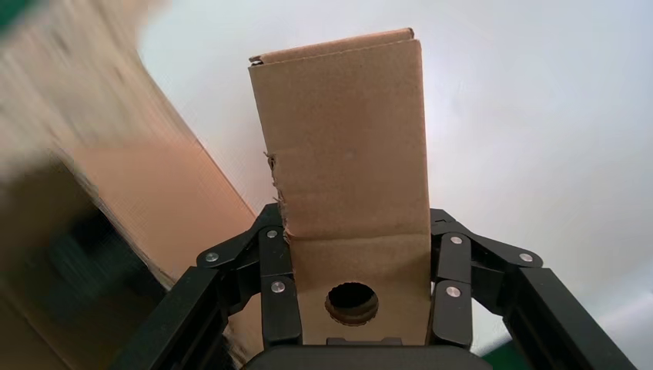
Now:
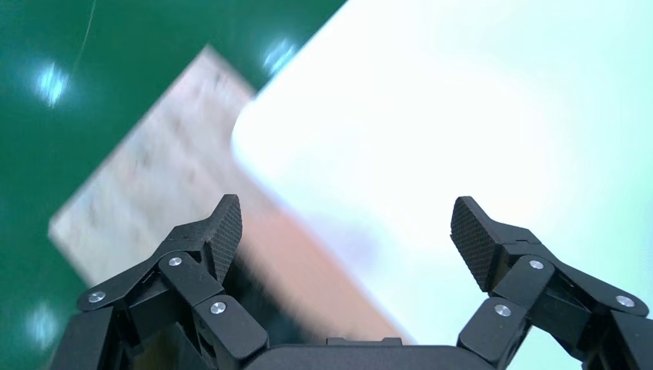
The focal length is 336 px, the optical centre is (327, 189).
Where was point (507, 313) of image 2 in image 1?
on the gripper
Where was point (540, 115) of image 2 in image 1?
[472, 103]
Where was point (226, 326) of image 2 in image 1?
on the gripper
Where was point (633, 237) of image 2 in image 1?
[522, 234]
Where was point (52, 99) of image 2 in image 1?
out of view
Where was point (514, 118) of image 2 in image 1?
[447, 101]
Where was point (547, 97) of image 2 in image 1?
[483, 86]
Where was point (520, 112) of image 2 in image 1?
[454, 97]
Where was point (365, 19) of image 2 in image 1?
out of view
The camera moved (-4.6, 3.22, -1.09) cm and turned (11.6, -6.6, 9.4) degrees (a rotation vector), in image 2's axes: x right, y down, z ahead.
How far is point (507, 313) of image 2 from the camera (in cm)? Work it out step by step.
In image 1: it moves with the camera, so can't triangulate
Depth by eye: about 8.3 cm
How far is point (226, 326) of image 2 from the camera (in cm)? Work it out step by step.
In image 1: it moves with the camera, so can't triangulate
Depth by eye: about 8.1 cm
